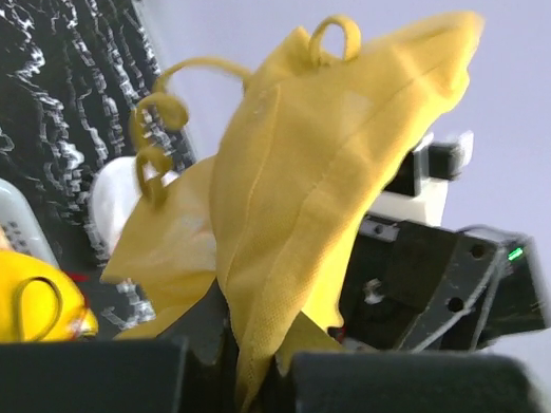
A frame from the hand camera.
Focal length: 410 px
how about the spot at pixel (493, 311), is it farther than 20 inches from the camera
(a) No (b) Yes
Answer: a
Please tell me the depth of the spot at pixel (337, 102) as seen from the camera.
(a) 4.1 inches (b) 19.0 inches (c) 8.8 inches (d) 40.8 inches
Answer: a
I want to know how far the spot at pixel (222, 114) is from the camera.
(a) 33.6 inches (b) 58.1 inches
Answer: a
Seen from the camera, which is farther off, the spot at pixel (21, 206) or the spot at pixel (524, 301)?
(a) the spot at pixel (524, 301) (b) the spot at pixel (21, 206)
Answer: b
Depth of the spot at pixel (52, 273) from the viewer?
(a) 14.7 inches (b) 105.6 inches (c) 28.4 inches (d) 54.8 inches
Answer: a
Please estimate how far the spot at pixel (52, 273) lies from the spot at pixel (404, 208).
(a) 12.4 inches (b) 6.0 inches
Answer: a
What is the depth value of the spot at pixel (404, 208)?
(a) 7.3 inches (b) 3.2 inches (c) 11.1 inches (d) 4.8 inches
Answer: c
